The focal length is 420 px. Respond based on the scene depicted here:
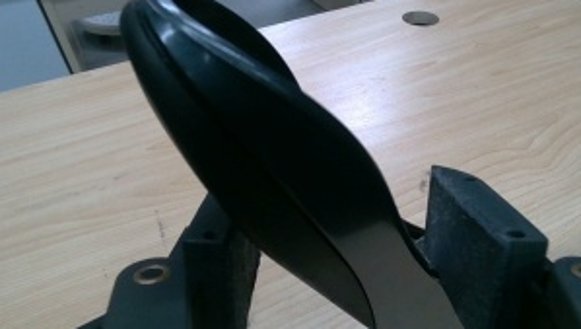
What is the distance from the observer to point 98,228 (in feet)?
1.044

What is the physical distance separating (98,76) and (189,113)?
0.481 metres

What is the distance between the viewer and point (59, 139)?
1.324ft

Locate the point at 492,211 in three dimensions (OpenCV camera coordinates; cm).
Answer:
(3.8, 0.9, 7.8)

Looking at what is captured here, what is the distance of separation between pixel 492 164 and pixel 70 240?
0.339m

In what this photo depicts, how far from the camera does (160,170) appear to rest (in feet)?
1.196

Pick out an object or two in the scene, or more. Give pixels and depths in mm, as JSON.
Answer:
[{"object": "curved black handle", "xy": [276, 168], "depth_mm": 65}]

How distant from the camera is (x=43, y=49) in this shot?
4.220 feet

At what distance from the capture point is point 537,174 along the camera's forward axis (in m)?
0.339

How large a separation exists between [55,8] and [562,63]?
4.404 ft

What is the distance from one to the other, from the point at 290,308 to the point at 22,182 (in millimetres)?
260

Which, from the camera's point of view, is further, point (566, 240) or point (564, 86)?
point (564, 86)

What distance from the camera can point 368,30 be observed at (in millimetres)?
550

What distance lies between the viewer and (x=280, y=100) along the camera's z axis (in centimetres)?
6.2

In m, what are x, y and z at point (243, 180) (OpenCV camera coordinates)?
(-0.007, 0.003, 0.067)

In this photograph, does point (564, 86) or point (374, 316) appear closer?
point (374, 316)

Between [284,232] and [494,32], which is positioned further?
[494,32]

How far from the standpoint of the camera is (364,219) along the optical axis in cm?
7.4
